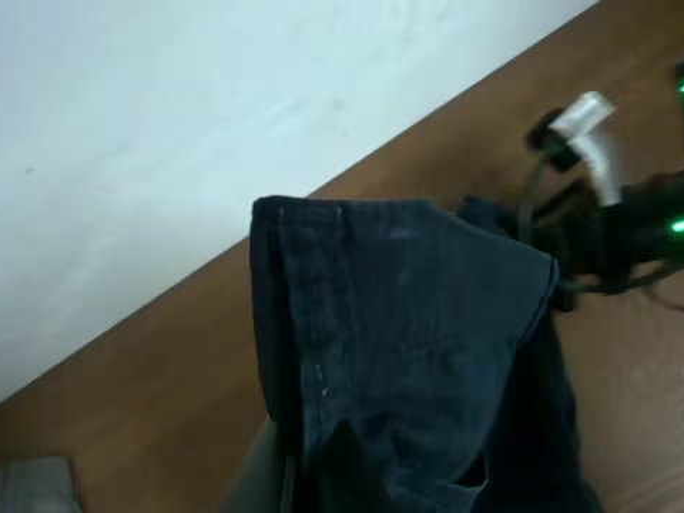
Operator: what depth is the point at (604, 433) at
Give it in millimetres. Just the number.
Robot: 375
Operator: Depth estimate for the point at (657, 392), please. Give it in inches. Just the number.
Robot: 14.9
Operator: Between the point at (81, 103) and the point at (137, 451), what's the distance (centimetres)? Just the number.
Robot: 34.4
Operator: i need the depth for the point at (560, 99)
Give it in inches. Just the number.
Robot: 19.8
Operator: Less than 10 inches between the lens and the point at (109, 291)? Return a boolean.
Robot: false
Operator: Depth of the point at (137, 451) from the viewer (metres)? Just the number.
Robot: 0.464
